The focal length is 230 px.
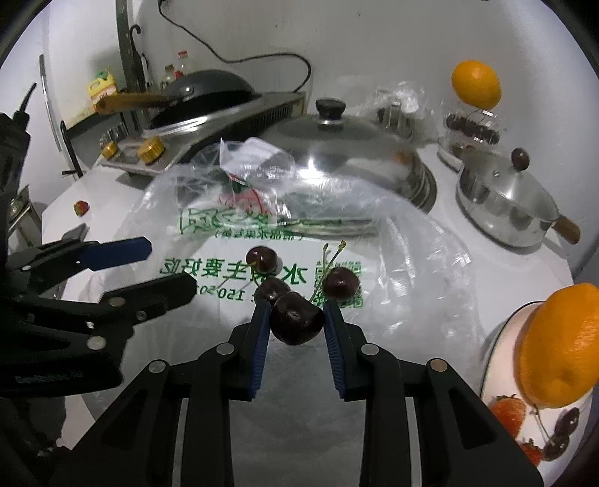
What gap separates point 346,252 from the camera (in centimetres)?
21.1

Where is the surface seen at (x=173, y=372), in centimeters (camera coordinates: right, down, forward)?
(-4.5, 4.6, 6.5)

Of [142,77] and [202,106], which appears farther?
[142,77]

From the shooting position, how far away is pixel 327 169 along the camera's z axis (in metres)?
0.246

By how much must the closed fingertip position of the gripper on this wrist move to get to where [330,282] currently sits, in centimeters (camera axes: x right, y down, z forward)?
(2.4, -0.9, 3.9)

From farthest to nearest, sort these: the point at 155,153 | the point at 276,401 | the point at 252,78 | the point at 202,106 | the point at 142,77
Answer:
the point at 142,77, the point at 252,78, the point at 202,106, the point at 155,153, the point at 276,401

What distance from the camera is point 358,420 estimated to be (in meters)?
0.111

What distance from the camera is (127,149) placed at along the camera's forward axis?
32.9cm

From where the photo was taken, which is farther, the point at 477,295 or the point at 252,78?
the point at 252,78

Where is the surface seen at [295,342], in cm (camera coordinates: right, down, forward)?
(0.0, 5.0, 11.1)

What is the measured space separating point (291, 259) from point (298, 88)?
49.4 centimetres

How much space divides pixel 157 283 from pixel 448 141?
0.464m

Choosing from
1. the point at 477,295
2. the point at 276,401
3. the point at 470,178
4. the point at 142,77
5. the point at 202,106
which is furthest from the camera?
the point at 142,77

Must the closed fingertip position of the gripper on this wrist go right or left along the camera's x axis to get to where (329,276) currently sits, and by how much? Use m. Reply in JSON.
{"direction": "right", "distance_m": 0.023}

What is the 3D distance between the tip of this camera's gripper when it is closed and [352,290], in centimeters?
5.2

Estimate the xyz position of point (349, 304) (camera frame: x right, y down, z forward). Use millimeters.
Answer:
(41, 46, 173)

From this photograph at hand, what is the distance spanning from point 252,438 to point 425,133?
0.568 metres

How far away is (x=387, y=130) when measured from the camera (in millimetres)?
286

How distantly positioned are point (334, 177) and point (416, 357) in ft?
0.474

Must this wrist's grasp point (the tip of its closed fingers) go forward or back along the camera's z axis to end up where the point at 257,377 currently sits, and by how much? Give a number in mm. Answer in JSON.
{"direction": "back", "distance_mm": 58}

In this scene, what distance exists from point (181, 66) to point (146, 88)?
0.370m

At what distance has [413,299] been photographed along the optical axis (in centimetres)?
13.2

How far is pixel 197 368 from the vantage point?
0.064m

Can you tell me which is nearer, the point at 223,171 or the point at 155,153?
the point at 223,171

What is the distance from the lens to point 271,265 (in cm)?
19.0

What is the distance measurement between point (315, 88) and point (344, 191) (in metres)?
0.488

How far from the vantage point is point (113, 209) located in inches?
12.42
